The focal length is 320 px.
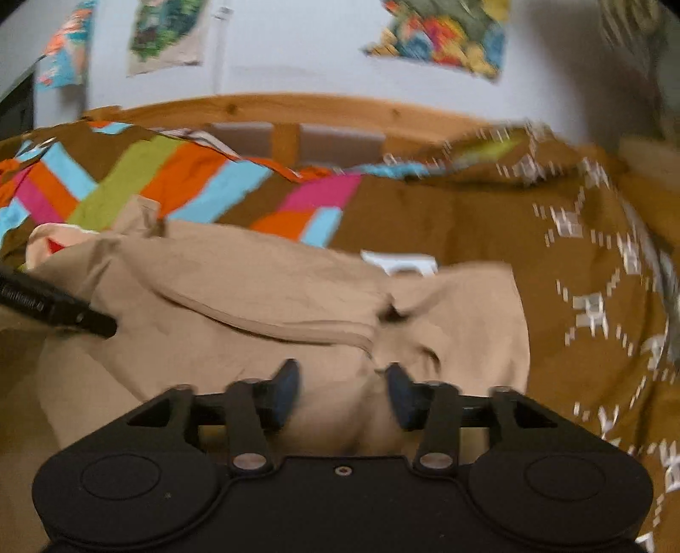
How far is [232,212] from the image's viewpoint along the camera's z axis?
0.366 m

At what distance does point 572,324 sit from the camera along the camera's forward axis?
7.18 inches

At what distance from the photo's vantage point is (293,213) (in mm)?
349

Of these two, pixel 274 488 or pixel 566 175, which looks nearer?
pixel 274 488

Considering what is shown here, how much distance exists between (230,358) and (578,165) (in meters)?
0.351

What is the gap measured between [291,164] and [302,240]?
250mm

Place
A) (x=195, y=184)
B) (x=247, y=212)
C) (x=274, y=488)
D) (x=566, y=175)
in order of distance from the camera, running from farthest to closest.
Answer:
(x=195, y=184) > (x=247, y=212) > (x=566, y=175) > (x=274, y=488)

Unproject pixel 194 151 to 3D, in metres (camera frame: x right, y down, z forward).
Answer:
(-0.241, -0.230, 0.437)

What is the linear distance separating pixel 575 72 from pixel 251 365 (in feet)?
2.054

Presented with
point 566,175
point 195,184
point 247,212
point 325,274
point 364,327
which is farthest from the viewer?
point 195,184

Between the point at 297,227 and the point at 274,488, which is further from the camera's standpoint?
the point at 297,227

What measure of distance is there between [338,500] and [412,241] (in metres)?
0.272

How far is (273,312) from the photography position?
0.178 m

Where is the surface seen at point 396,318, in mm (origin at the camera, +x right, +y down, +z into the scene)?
(32, 15, 196)

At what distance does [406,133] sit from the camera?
1.374 feet

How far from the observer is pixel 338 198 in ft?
1.215

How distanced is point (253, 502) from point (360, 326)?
0.127m

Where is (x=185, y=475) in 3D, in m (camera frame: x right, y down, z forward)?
(-0.030, 0.034, 0.047)

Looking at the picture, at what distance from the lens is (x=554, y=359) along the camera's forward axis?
17.1cm

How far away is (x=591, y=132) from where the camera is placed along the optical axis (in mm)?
373

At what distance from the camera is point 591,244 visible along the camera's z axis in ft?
0.684

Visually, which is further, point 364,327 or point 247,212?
point 247,212

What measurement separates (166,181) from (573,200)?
527mm
